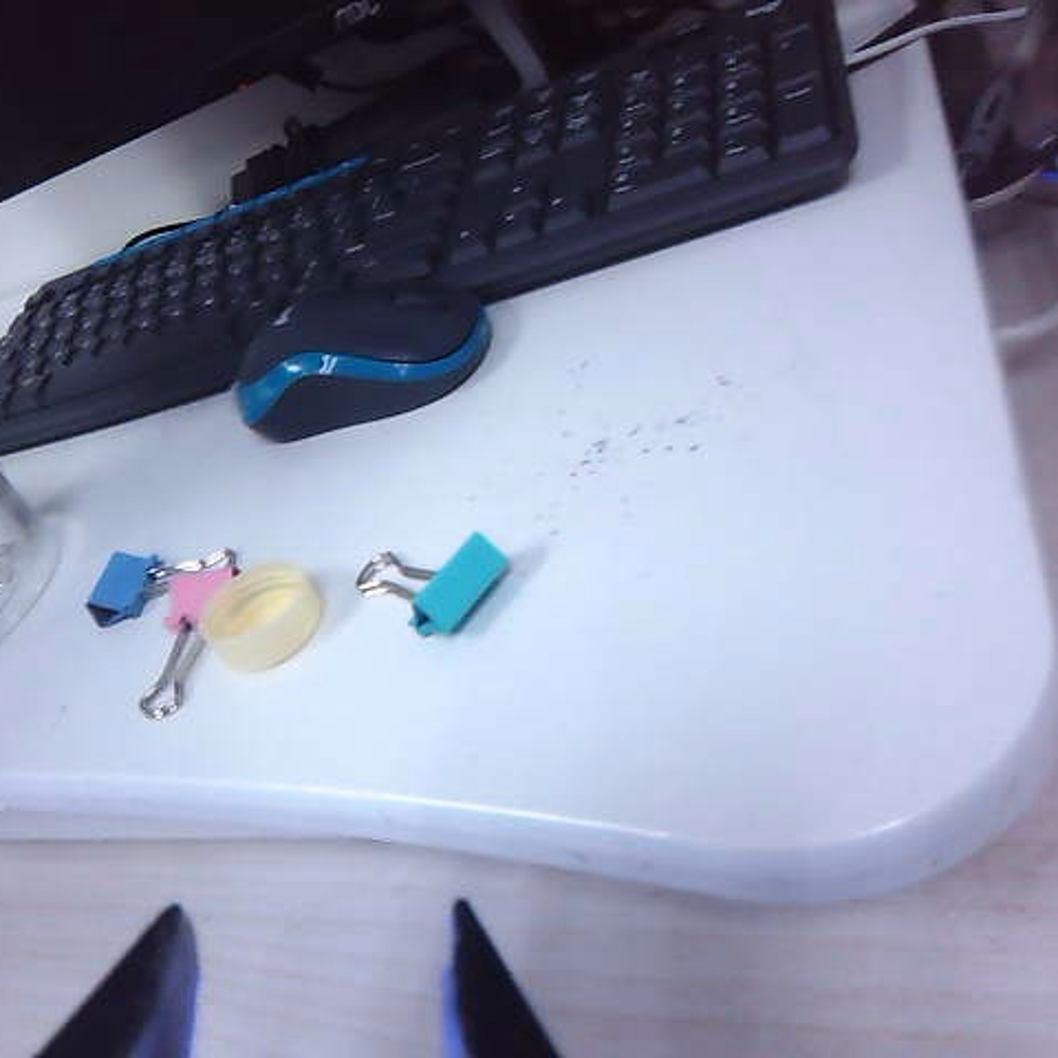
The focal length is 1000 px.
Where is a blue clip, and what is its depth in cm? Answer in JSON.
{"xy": [131, 578], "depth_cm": 33.2}
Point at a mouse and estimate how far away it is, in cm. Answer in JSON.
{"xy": [355, 353], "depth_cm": 33.9}
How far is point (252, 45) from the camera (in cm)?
48.9
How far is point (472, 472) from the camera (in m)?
0.30
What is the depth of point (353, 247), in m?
0.42
